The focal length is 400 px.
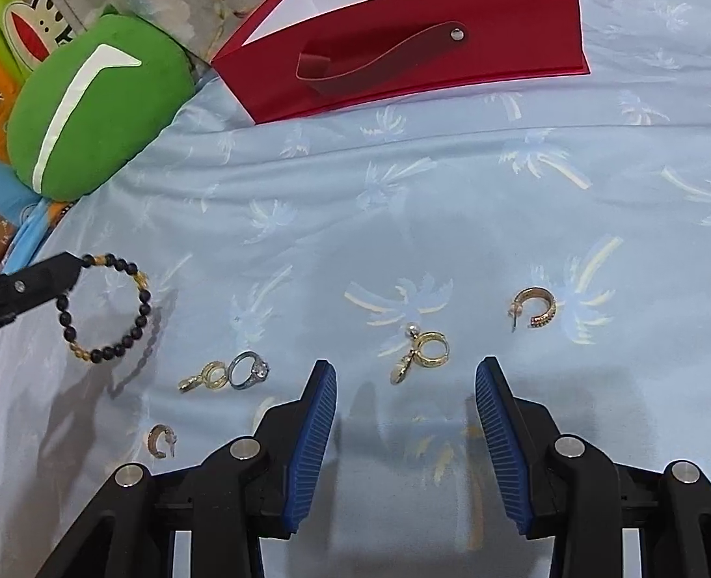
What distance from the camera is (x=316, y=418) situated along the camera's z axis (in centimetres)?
10.1

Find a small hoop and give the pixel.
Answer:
[161, 440]

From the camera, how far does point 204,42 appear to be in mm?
553

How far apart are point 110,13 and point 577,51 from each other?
75.4 centimetres

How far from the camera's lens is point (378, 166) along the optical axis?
9.73 inches

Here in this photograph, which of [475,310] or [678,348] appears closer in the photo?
[678,348]

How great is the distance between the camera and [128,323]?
260mm

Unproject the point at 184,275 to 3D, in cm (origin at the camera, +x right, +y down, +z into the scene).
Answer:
(-12.0, -0.8, 26.4)

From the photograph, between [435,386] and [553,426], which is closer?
[553,426]

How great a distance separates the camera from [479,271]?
0.173 metres

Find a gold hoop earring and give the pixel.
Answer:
[534,307]

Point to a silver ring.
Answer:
[248,370]

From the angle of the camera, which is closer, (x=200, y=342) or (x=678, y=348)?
(x=678, y=348)

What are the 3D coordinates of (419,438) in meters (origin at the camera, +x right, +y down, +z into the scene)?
(0.022, 0.054, 0.138)

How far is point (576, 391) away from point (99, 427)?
0.857 ft

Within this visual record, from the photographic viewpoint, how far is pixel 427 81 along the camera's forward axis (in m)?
0.294

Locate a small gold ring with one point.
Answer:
(205, 377)

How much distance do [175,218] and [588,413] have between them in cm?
32.9

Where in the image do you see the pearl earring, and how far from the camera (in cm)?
(423,353), 15.9 cm

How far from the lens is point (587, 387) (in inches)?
4.83

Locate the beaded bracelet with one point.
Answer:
(108, 307)

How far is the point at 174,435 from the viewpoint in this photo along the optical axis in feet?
0.597

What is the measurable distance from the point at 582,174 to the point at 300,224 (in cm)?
16.5
